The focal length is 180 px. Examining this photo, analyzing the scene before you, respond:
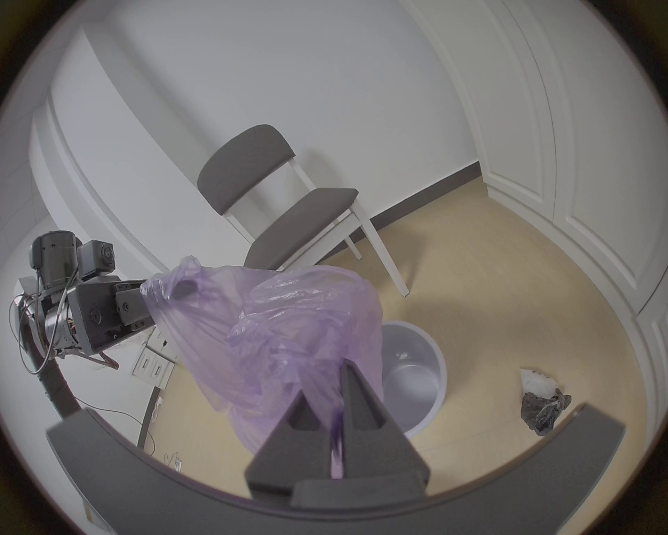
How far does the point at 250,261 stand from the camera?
1.661 ft

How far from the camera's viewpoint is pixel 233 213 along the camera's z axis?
67.4cm

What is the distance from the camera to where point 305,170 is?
0.82m

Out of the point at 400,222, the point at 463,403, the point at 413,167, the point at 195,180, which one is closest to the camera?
the point at 463,403

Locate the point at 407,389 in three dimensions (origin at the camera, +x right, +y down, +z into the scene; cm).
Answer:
(21.2, 34.1, 42.5)

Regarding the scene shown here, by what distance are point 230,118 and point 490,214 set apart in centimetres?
127.9

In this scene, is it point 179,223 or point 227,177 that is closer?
point 227,177

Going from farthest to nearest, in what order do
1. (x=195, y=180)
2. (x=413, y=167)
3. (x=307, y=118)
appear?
1. (x=413, y=167)
2. (x=307, y=118)
3. (x=195, y=180)

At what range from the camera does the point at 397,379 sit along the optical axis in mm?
457

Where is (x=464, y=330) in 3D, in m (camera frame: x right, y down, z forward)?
(0.385, 0.180, 0.435)

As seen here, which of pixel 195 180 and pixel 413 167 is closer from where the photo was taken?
pixel 195 180

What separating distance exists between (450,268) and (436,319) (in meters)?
0.21

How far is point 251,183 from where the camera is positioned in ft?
2.04

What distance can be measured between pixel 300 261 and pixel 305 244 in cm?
5.8

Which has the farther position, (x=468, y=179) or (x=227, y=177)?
(x=468, y=179)

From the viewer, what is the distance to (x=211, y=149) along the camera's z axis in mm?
713

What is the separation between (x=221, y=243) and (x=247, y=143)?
456 mm

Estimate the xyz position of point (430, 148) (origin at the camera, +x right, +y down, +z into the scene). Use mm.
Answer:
(495, -604, 733)

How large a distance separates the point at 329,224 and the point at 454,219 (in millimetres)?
655

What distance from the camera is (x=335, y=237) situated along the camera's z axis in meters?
0.45

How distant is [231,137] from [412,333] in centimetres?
107.5

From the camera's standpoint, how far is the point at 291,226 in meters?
0.48

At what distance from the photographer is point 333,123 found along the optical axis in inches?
26.94
